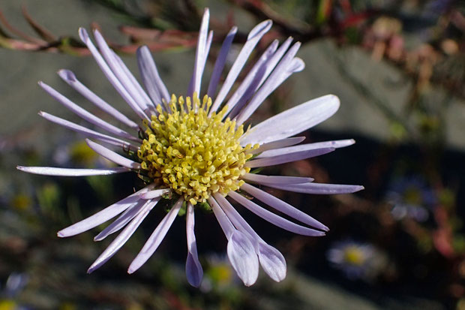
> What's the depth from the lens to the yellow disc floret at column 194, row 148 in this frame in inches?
2.7
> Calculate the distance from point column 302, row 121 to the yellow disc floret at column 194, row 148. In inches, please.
0.4
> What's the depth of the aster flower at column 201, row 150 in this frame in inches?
2.7
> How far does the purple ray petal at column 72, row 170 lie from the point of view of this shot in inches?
2.4
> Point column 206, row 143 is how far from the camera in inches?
2.7
